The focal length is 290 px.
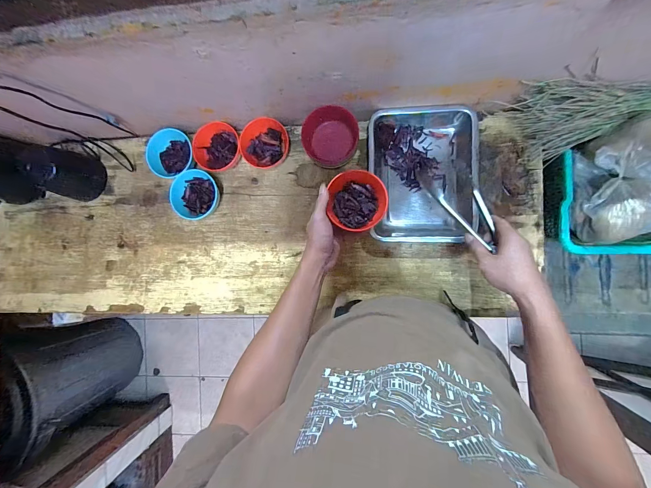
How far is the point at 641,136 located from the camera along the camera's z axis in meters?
0.50

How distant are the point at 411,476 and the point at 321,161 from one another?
566mm

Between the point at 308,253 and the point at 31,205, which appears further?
the point at 31,205

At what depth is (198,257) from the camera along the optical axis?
0.71m

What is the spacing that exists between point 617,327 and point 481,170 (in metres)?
0.46

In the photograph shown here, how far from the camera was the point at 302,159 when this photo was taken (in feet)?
2.24

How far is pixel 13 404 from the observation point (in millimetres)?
988

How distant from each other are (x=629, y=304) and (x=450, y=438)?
71.1 cm

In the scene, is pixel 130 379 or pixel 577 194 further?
pixel 130 379

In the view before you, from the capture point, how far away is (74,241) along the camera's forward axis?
2.427ft

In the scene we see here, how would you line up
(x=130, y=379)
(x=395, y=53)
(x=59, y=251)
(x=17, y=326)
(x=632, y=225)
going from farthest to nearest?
(x=130, y=379)
(x=17, y=326)
(x=59, y=251)
(x=632, y=225)
(x=395, y=53)

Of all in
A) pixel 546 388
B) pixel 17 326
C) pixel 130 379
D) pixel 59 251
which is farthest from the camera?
pixel 130 379

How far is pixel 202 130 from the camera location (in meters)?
0.67

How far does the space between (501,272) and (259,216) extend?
50.1cm

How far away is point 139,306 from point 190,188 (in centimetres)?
32.6

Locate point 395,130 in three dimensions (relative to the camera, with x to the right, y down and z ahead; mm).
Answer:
(154, -250, 643)

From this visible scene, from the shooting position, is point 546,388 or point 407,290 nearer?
point 546,388

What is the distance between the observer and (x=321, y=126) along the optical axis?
60.0 centimetres

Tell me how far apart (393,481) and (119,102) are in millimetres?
814

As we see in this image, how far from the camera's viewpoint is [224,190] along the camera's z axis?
70.2 centimetres

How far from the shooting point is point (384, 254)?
654 mm

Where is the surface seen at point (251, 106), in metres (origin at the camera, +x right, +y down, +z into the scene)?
(-0.151, -0.283, 0.595)

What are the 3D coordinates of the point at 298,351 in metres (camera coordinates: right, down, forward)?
(-0.039, 0.158, 0.427)
